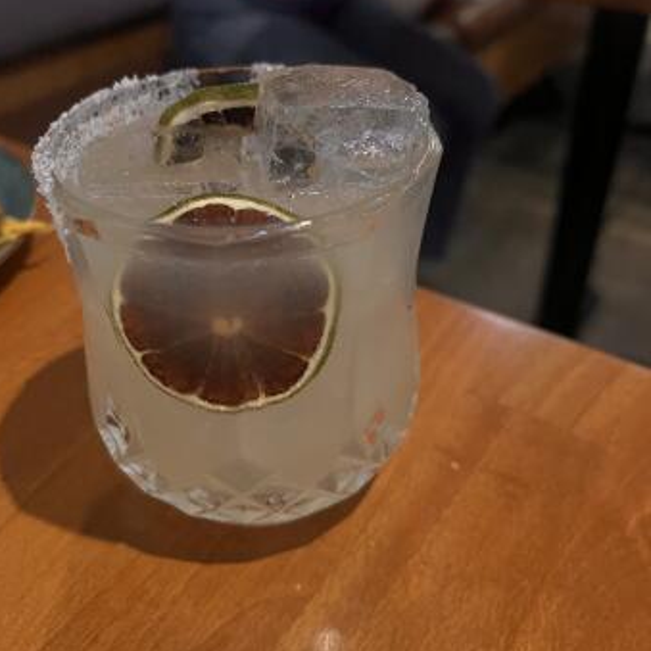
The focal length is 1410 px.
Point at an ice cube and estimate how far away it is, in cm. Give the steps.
Position in the image: (338, 125)
Edges: (256, 125), (425, 125)
Size in the image = 425 - 256 = 169 px
Physical size ~ 3.7 cm
Depth = focal length * physical size / size in the image = 1410 * 3.7 / 169 = 30.9 cm
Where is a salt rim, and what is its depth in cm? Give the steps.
Position in the image: (123, 114)
Edges: (39, 141), (427, 102)
Size in the image = sqrt((427 - 39)**2 + (141 - 102)**2) = 390 px
Physical size ~ 8.8 cm
Depth = focal length * physical size / size in the image = 1410 * 8.8 / 390 = 31.8 cm
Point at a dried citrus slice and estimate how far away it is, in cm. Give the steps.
Position in the image: (227, 310)
Edges: (114, 306), (337, 312)
Size in the image = sqrt((337 - 114)**2 + (312 - 306)**2) = 223 px
Physical size ~ 4.6 cm
Depth = focal length * physical size / size in the image = 1410 * 4.6 / 223 = 29.1 cm
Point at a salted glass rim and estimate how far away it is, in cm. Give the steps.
Position in the image: (160, 95)
Edges: (33, 152), (425, 183)
Size in the image = sqrt((425 - 33)**2 + (183 - 152)**2) = 393 px
Physical size ~ 8.6 cm
Depth = focal length * physical size / size in the image = 1410 * 8.6 / 393 = 30.9 cm
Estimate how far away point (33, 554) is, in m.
0.309
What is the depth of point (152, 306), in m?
0.291
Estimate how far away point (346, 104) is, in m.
0.313
